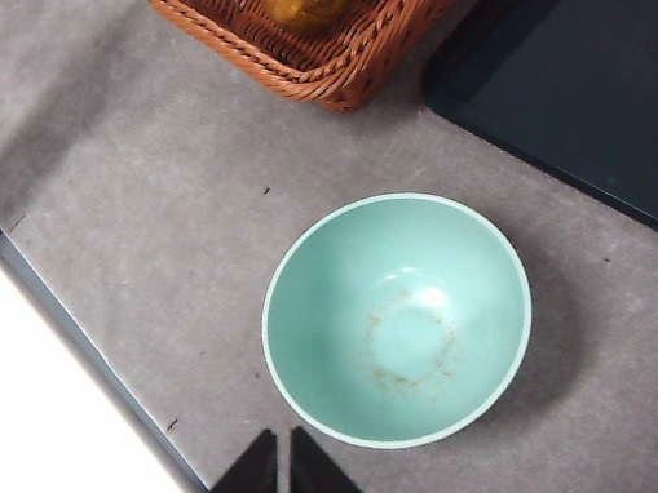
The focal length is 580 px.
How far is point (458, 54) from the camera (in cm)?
35.2
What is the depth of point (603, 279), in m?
0.285
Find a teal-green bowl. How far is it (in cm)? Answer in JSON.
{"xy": [397, 315], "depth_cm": 31.2}
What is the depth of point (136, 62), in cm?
46.3
